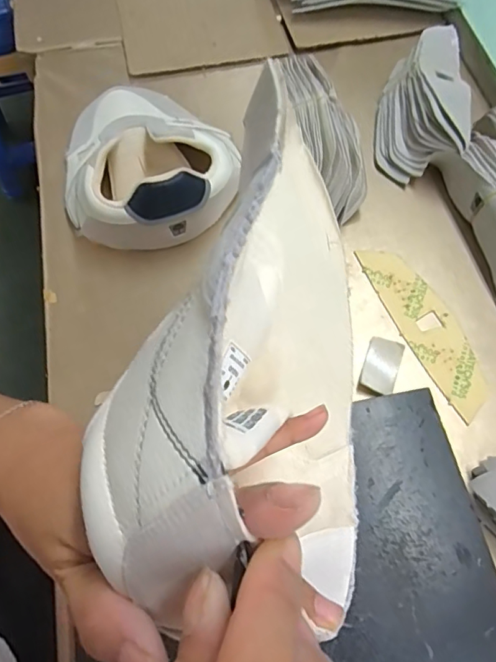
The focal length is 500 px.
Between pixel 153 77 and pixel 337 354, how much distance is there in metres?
0.495

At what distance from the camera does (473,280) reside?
48.7cm

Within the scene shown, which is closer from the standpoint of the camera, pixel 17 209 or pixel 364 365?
pixel 364 365

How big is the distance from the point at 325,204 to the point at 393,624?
288 mm

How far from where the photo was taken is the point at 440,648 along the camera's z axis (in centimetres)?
33.1

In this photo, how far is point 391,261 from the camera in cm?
49.4

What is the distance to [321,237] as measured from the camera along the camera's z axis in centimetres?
28.6

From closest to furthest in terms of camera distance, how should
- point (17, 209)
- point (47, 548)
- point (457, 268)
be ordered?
point (47, 548)
point (457, 268)
point (17, 209)

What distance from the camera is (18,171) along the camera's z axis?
137.0 cm

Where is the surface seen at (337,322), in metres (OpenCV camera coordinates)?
(0.053, -0.005, 0.291)

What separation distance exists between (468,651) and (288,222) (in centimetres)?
31.2

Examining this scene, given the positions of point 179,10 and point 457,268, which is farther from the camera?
point 179,10

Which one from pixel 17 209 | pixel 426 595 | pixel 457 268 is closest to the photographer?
pixel 426 595

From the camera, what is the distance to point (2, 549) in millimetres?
419

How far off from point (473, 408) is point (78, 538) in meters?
0.362

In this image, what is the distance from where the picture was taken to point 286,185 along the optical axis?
0.271 meters

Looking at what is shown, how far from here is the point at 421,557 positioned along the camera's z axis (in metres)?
0.355

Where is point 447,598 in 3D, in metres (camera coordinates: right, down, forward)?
(0.142, 0.190, 0.343)

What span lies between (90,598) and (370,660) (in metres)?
0.259

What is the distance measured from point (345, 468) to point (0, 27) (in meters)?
1.271

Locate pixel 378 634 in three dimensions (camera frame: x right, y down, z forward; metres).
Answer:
(0.091, 0.211, 0.336)

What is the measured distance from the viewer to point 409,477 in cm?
38.1

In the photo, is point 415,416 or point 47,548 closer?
point 47,548
